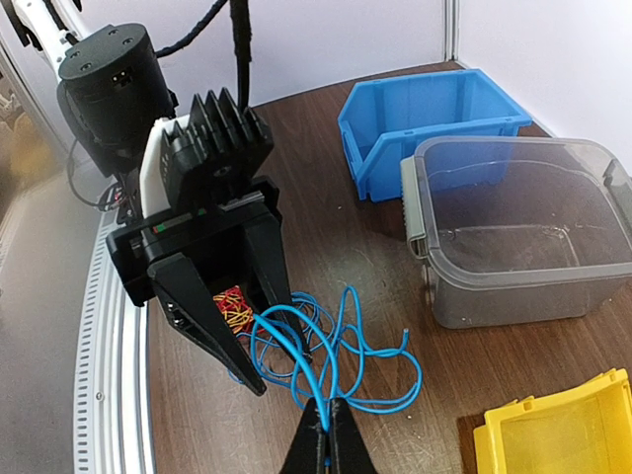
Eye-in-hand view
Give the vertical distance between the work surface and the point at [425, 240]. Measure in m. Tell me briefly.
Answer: The point at [425, 240] is 0.131m above the work surface.
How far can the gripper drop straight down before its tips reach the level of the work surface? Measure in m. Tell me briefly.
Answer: The tool tip's height over the work surface is 0.229m.
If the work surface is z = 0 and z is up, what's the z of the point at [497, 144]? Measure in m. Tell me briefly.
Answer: Measured up from the work surface, the point at [497, 144] is at 0.128m.
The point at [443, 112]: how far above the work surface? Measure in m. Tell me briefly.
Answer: The point at [443, 112] is 0.046m above the work surface.
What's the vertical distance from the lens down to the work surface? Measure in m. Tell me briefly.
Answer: The lens's height over the work surface is 0.334m.
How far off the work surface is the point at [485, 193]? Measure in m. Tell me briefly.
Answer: The point at [485, 193] is 0.062m above the work surface.
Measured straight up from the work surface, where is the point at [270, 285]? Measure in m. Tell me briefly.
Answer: Relative to the work surface, the height of the point at [270, 285] is 0.196m.
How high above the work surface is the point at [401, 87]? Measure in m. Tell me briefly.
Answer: Measured up from the work surface, the point at [401, 87] is at 0.099m.
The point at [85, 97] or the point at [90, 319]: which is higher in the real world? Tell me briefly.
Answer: The one that's higher is the point at [85, 97].
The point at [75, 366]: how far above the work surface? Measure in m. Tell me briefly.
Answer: Relative to the work surface, the height of the point at [75, 366] is 0.000m.
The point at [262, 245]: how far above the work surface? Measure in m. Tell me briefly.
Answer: Measured up from the work surface, the point at [262, 245] is at 0.204m.
